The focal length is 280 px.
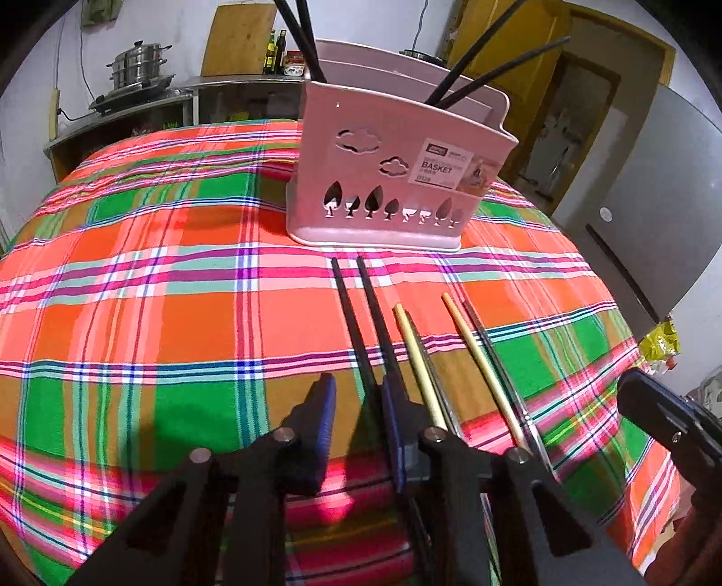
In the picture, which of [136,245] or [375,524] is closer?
[375,524]

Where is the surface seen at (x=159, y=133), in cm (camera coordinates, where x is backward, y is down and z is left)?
(-31.0, -30.3, 33.9)

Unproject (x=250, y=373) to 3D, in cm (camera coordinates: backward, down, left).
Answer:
(-12.2, 3.0, 5.0)

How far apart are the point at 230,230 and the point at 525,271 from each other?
25.2cm

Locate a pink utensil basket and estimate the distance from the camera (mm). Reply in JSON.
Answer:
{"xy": [396, 175], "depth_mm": 159}

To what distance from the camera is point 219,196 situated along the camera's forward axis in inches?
7.53

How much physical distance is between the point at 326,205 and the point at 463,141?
9.8 centimetres

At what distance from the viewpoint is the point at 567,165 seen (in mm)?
2588

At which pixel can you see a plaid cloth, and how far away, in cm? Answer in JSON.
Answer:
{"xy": [181, 293], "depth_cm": 13.5}

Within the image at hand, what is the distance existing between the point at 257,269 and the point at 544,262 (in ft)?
0.924

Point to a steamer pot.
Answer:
[137, 62]

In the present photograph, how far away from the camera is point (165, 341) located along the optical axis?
118 mm

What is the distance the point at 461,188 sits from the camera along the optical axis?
173 mm

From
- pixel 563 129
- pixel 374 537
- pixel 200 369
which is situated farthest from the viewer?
pixel 563 129

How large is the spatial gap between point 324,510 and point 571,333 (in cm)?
23.1

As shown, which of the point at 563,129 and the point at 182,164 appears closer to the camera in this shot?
the point at 182,164

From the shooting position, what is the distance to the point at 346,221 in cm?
18.3

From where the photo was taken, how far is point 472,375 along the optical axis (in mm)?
146

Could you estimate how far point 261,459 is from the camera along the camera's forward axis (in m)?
0.067

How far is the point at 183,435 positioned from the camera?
9.6cm
